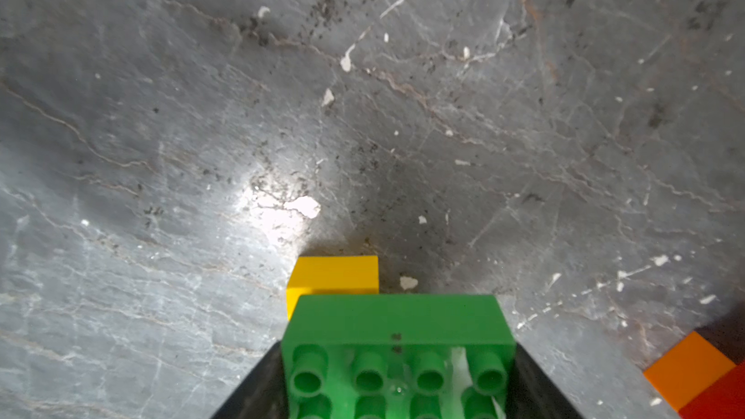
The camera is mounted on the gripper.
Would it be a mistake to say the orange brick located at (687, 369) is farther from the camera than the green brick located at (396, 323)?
no
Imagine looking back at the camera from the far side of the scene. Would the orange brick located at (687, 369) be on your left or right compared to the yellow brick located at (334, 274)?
left
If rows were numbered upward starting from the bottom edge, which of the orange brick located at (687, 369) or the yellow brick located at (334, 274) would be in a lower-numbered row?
the orange brick
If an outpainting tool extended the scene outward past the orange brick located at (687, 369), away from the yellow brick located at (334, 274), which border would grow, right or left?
right
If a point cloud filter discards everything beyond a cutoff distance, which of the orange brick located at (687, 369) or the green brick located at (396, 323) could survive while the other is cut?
the green brick
